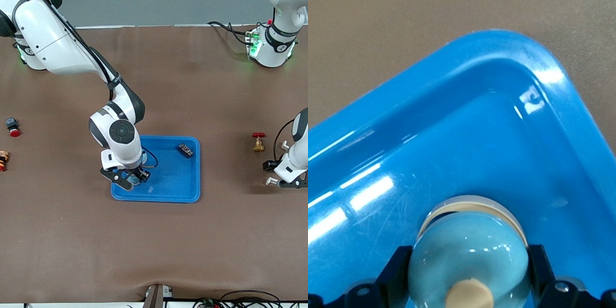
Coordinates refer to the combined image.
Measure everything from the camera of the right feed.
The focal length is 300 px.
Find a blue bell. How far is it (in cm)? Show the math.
Position in the image: (466, 259)
Endpoints: (409, 264), (528, 264)
Size in pixels = 528 - 409 = 119 px
Actual size: about 5.4 cm
Distance = focal length * actual size / size in pixels = 300 * 5.4 / 119 = 13.6 cm
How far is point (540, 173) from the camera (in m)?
0.161
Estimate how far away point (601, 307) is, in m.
0.105
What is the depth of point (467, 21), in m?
0.163
